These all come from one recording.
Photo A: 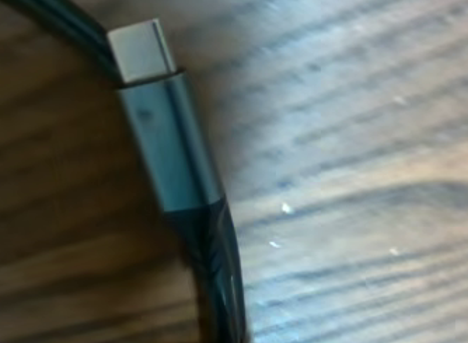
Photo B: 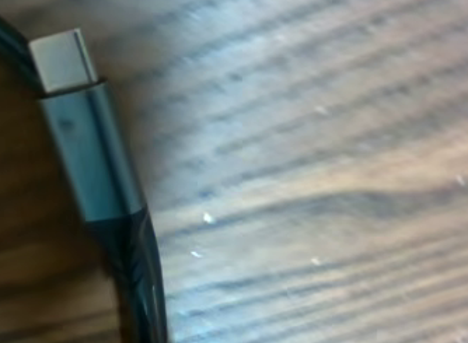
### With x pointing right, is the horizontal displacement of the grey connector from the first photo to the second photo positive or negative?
negative

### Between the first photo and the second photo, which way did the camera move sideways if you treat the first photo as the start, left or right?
right

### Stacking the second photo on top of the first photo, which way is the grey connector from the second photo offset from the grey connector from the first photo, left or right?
left

